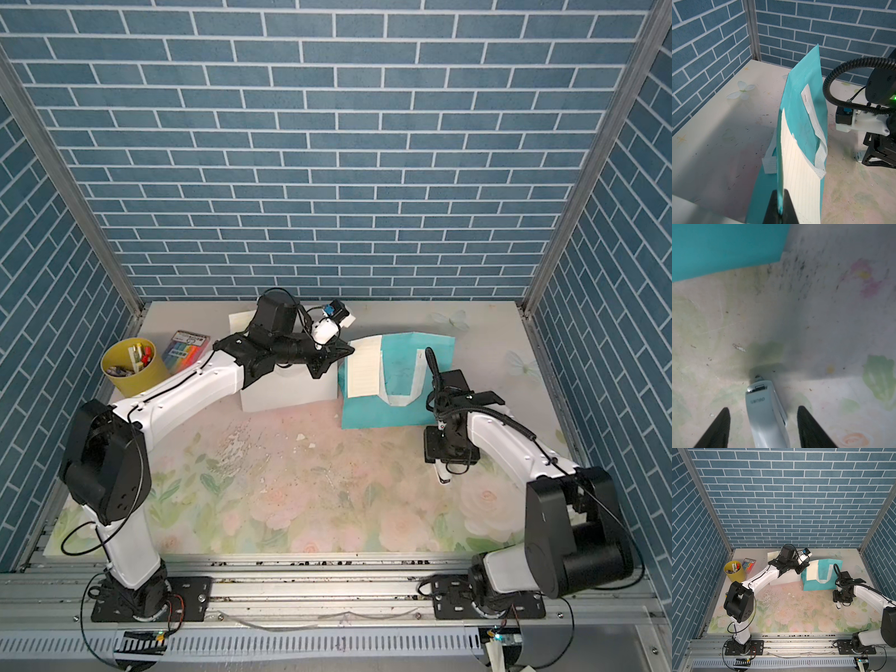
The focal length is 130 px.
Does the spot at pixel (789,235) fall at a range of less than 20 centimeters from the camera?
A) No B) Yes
B

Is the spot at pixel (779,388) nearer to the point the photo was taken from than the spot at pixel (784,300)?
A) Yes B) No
B

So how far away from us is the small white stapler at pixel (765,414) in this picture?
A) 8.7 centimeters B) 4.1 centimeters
A

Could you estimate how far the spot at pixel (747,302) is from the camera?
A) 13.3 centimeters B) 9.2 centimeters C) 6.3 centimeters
B

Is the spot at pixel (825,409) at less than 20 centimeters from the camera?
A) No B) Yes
B

